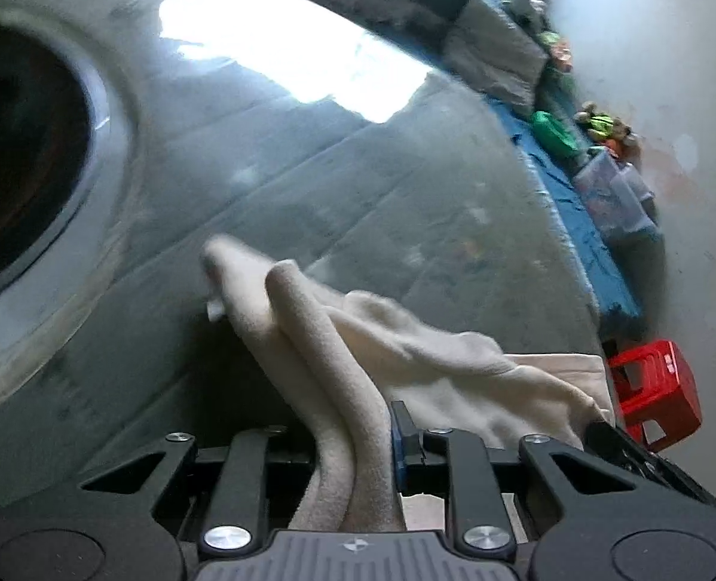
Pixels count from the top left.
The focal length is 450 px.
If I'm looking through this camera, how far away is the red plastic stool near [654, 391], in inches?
46.2 inches

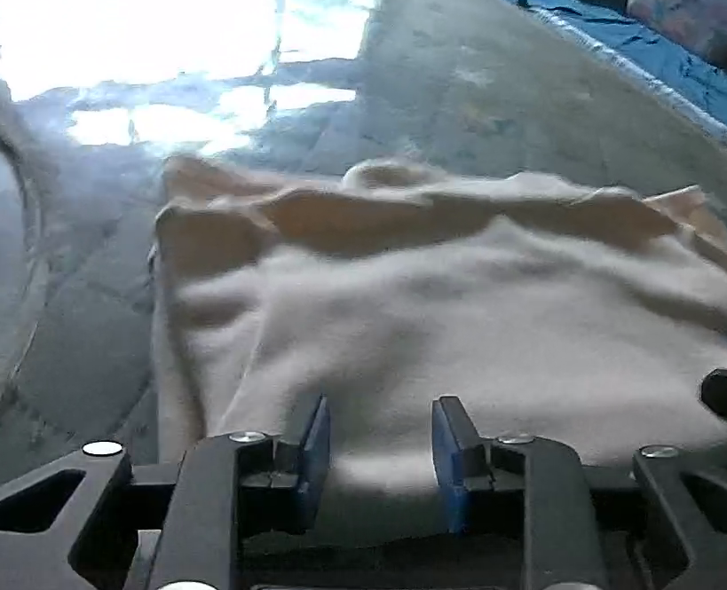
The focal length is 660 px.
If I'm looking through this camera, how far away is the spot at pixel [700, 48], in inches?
66.3 inches

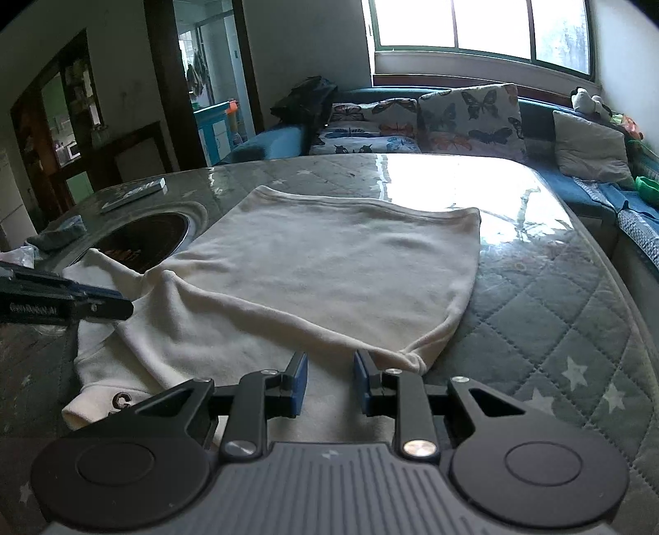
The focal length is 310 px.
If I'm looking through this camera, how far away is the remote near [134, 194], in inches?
21.3 inches

